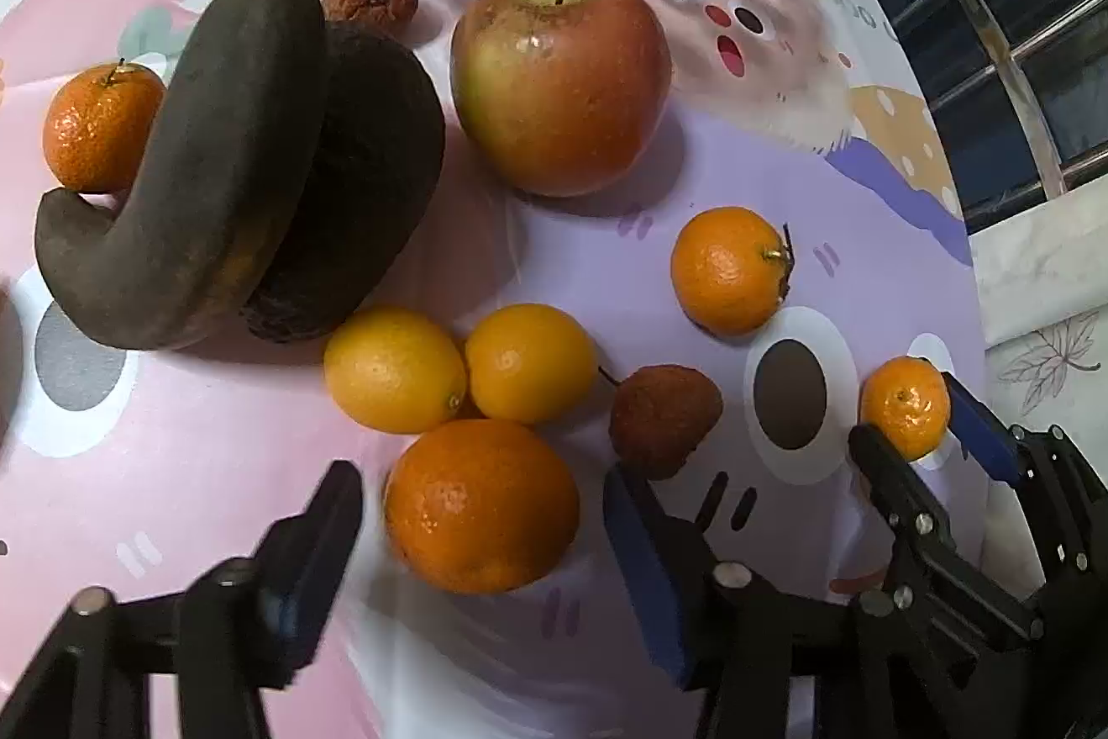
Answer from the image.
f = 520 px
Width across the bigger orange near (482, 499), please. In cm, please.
4.6

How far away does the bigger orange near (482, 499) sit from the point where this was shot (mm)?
107

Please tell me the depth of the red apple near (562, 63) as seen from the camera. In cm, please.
10.9

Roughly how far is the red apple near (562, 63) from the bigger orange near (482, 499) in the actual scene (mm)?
101

